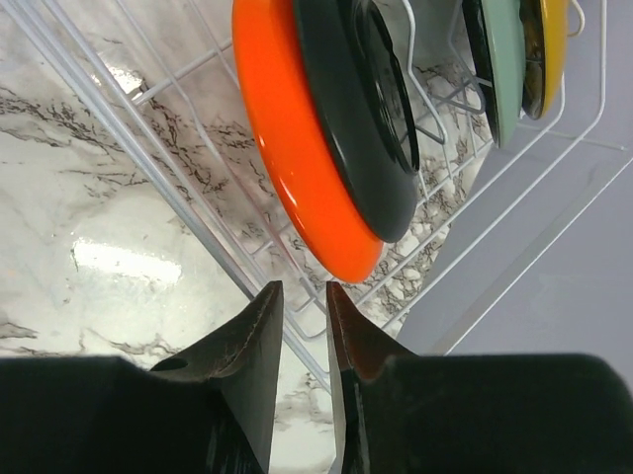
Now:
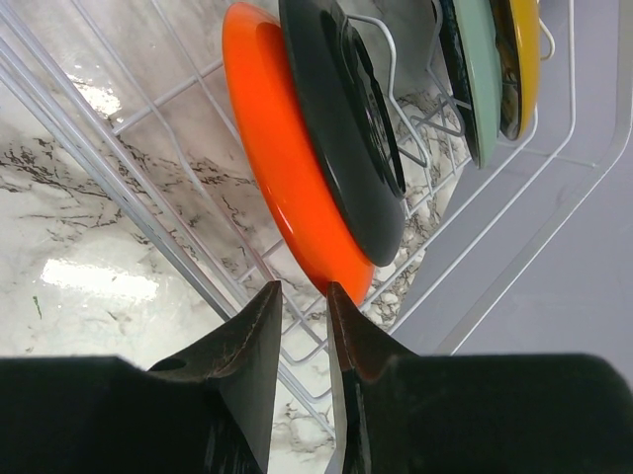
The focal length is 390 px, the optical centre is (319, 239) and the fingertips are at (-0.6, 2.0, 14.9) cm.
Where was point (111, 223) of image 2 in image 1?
[143, 182]
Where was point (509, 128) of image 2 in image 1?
[532, 107]
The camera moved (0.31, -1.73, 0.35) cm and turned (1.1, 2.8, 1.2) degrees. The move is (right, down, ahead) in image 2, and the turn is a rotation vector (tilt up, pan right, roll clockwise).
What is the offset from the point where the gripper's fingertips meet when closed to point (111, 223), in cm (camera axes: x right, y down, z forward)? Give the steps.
In image 1: (143, 182)
Lens distortion: small
With the camera's turn undone = (143, 182) rotated by (-1.1, -2.8, -1.2) degrees = (119, 192)
Disparity in y = 192 - 223 = -31 px
Pixels from centre = 192 - 239 = -47 px
Depth = (focal length · move down - pixels from centre · move ahead) / disparity = (390 · (-1.73) - (-47) · 0.35) / (-31) = (-674.7 - (-16.45)) / (-31) = -658.25 / (-31) = 21.2 cm
Right of the camera ≈ -11.4 cm
Down from the camera ≈ -0.8 cm
Offset = (right, down, depth) - fingertips = (-11.4, -0.8, 21.2) - (-0.6, 2.0, 14.9) = (-10.8, -2.8, 6.3) cm
Between the fingers? no
